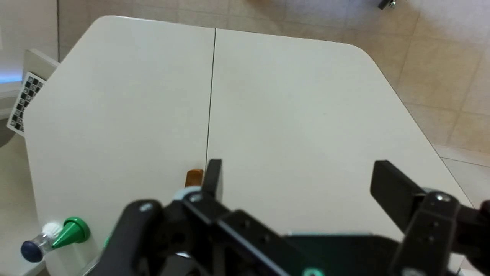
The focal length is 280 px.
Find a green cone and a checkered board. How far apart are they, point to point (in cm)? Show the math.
Green cone: at (75, 232), depth ≈ 66.1 cm
Checkered board: at (33, 83), depth ≈ 87.9 cm
Difference across the image ≈ 47.3 cm
Depth difference = 87.9 - 66.1 = 21.8 cm
Straight-line distance = √(difference across the image² + depth difference²) = √(47.3² + 21.8²) = 52.1 cm
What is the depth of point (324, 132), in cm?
45.3
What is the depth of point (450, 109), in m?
1.000
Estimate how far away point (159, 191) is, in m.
0.584
